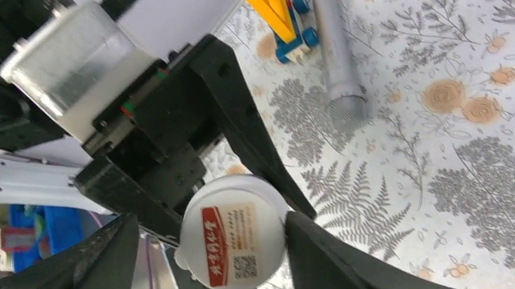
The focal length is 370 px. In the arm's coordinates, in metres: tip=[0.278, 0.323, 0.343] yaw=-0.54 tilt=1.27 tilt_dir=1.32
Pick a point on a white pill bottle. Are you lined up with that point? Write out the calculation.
White pill bottle: pixel (231, 249)
Where the gripper would land if lowered straight down: (431, 255)
Offset right in the picture ≈ 0.005 m (measured in the arm's xy plane; from this camera angle, the point appears left of the landing spot)
Offset up in the picture ≈ -0.012 m
Picture right, in the arm's axes = (cos(yaw), sin(yaw)) = (cos(-0.54), sin(-0.54)) = (0.858, -0.514)
Picture up, in the arm's axes = (-sin(yaw), cos(yaw)) = (0.514, 0.858)
Move = offset right × picture right + offset up × picture up = 0.005 × (0.858, -0.514) + (-0.012) × (0.514, 0.858) = (-0.002, -0.013) m
New position = tip + move = (0.278, 0.323) + (-0.002, -0.013) = (0.276, 0.310) m
Length of the move = √((-0.002)² + (-0.013)²) = 0.013 m
Lined up (within 0.02 m)? 0.013 < 0.02, so yes
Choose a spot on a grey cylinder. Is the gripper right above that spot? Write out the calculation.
Grey cylinder: pixel (346, 105)
Where the gripper would land if lowered straight down: (431, 255)
Offset right in the picture ≈ -0.054 m
Offset up in the picture ≈ 0.175 m
Picture right, in the arm's axes = (cos(yaw), sin(yaw)) = (cos(-0.54), sin(-0.54)) = (0.858, -0.514)
Picture up, in the arm's axes = (-sin(yaw), cos(yaw)) = (0.514, 0.858)
Move = offset right × picture right + offset up × picture up = -0.054 × (0.858, -0.514) + 0.175 × (0.514, 0.858) = (0.044, 0.178) m
New position = tip + move = (0.278, 0.323) + (0.044, 0.178) = (0.322, 0.501) m
Length of the move = √(0.044² + 0.178²) = 0.183 m
Lined up (within 0.02 m)? 0.183 ≥ 0.02, so no
